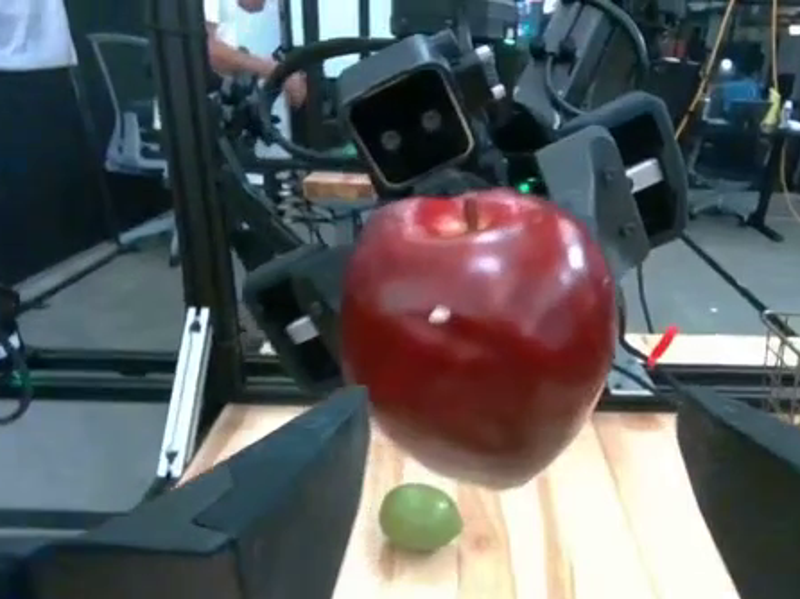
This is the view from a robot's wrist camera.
is the robot hand on the right or left of the red apple at (479,325) in this shot?
Answer:
Right
To end up at the green lime at (420,519), does the red apple at (479,325) have to move farther from the camera or closer to it?
Answer:
Farther
Up or down in the image: which way must the red apple at (479,325) move to reach the green lime at (420,519)?
Answer:
Down
hey, is the gripper to the right of the green lime at (420,519) right now? (yes/no)
Answer:
Yes
